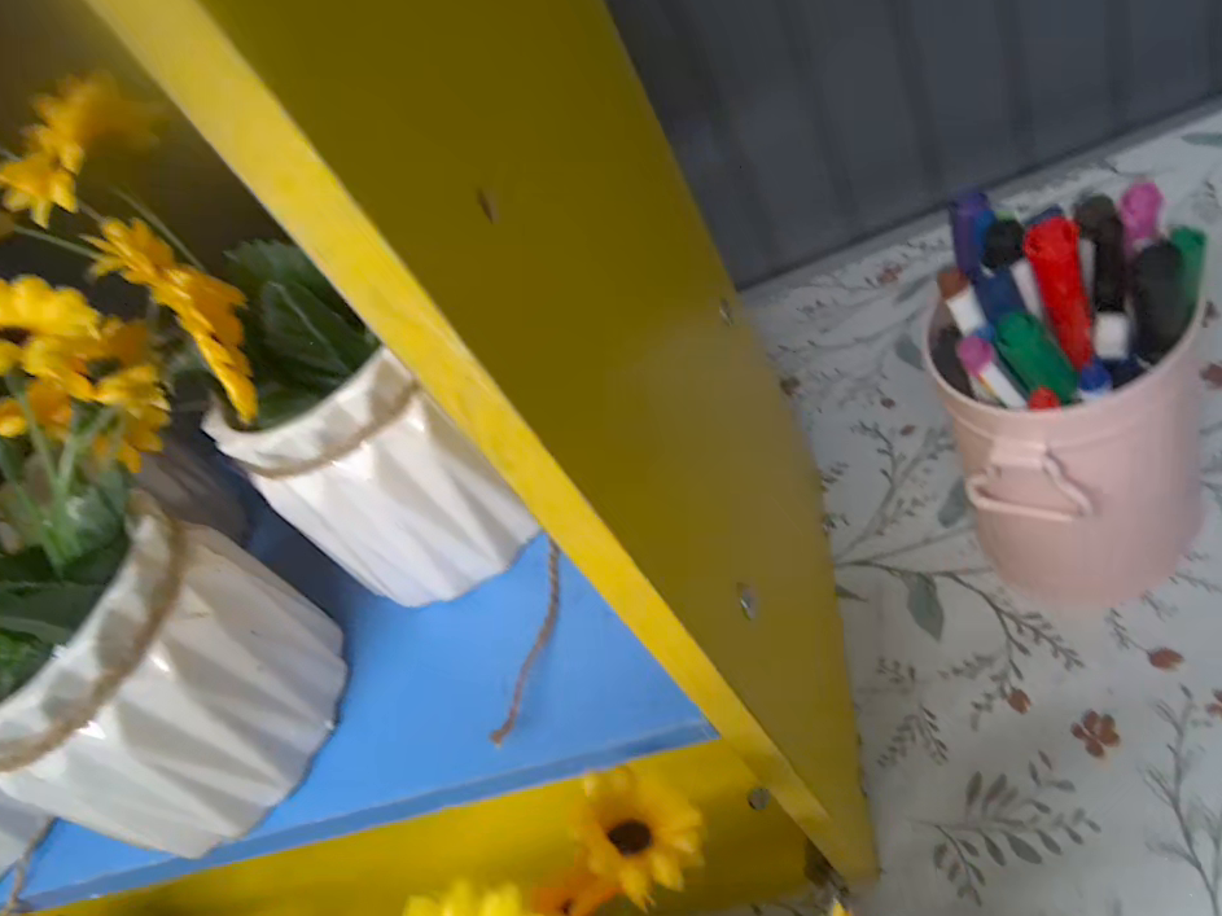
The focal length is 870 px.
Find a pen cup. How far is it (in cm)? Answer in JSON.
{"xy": [1086, 477], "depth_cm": 30.8}
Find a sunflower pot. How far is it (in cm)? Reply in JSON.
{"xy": [161, 731], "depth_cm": 25.1}
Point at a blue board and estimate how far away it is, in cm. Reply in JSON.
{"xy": [412, 757], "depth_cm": 27.7}
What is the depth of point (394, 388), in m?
0.256
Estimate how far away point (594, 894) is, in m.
0.217
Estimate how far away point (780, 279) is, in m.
0.582
